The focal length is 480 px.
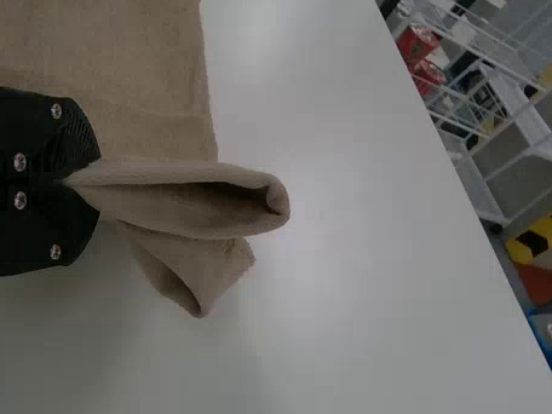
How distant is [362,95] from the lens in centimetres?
56.4

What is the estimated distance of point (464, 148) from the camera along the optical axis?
2.458m

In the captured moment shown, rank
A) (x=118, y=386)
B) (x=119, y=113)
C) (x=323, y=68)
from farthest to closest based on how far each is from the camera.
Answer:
(x=323, y=68), (x=119, y=113), (x=118, y=386)

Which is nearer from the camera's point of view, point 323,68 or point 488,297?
point 488,297

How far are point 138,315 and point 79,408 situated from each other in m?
0.055

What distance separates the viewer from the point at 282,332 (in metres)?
0.303

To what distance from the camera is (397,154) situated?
0.519m

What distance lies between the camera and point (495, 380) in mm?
378

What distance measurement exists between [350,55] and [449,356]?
15.80 inches

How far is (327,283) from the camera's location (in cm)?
34.9

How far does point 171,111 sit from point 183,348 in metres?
0.184

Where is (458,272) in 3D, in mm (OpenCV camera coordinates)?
(165, 59, 440)

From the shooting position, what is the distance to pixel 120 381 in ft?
0.776

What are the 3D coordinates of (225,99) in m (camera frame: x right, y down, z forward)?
(-0.045, -0.097, 0.422)

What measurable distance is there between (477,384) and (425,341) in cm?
4.9

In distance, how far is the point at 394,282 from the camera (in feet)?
1.271

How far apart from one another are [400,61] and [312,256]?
0.442 meters

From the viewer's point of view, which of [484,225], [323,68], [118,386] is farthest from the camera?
[484,225]

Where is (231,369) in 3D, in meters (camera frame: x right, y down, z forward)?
(-0.025, 0.091, 0.271)

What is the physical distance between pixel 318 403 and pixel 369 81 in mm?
425

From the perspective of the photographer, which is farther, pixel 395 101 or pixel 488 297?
pixel 395 101

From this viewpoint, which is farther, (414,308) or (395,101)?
(395,101)

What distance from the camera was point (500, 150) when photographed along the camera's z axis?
2295mm
